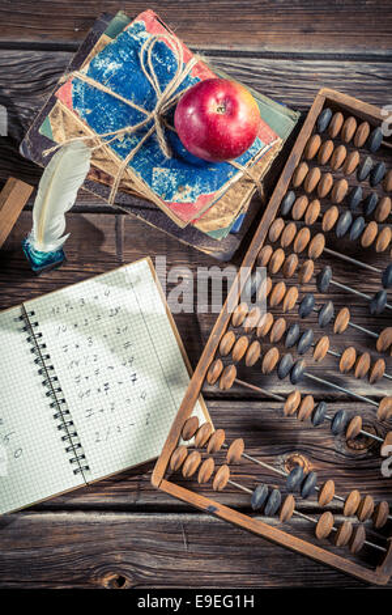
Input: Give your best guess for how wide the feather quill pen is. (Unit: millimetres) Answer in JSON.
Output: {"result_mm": 33}
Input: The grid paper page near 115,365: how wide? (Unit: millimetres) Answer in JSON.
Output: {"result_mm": 120}
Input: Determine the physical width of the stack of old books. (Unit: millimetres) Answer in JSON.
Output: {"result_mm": 155}
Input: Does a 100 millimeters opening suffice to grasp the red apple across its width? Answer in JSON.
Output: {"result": true}
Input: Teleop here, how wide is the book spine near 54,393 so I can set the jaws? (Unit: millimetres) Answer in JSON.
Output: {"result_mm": 16}
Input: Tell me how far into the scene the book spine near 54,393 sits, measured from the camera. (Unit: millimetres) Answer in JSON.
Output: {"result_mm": 866}
